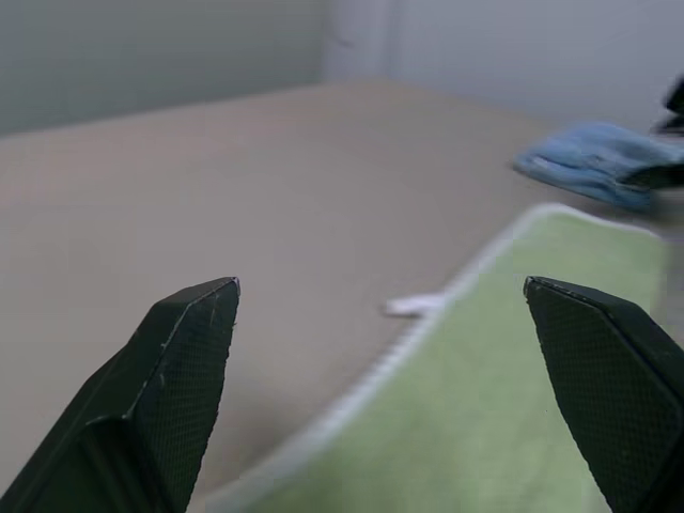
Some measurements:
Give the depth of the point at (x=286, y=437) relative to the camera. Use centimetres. ~19.8 cm
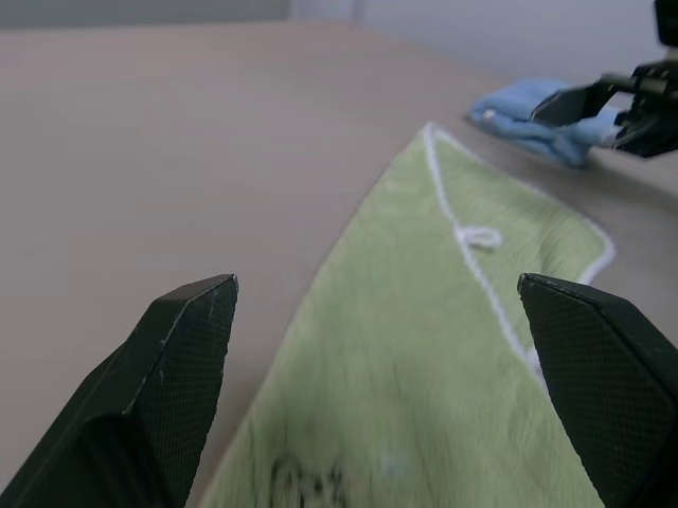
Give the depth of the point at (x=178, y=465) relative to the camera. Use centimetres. ~6.7 cm
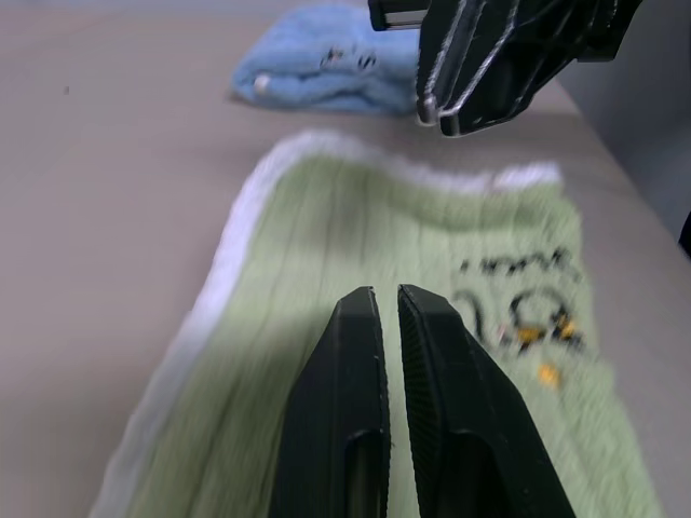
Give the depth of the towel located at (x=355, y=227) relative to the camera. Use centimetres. ~16.1 cm
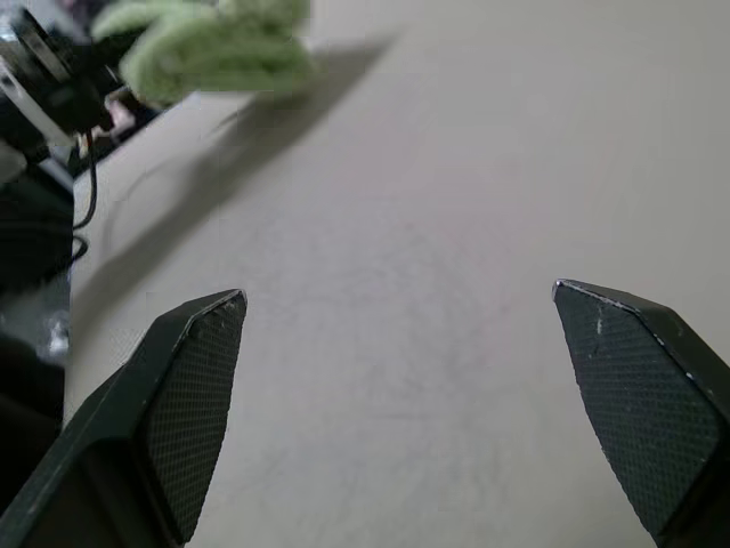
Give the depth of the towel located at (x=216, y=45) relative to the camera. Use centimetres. ~31.3 cm
